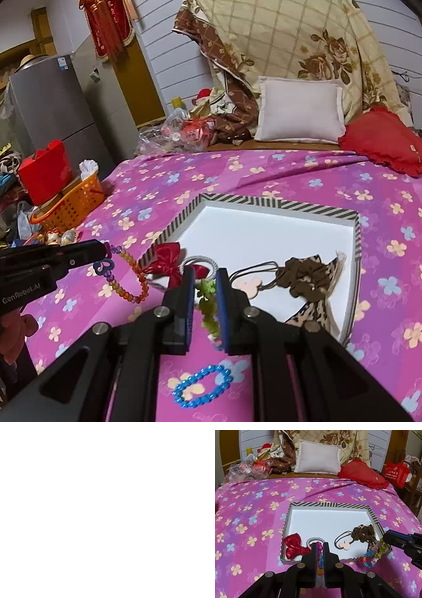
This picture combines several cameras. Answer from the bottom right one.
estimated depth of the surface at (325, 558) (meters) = 0.090
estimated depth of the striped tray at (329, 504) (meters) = 0.394
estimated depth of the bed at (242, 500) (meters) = 0.426
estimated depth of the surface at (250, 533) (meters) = 0.293
